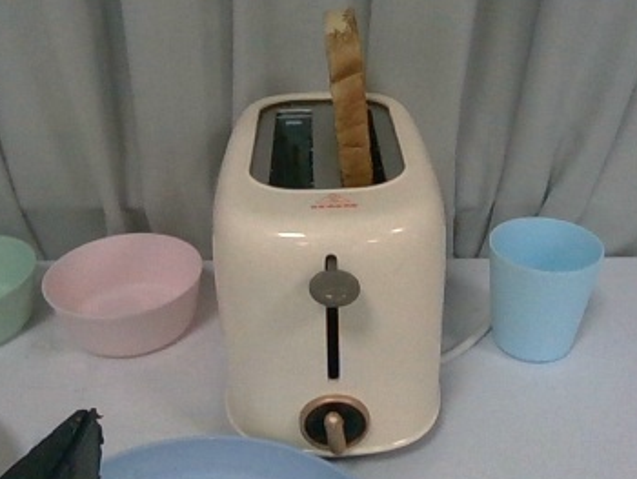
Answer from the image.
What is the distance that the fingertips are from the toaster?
260 mm
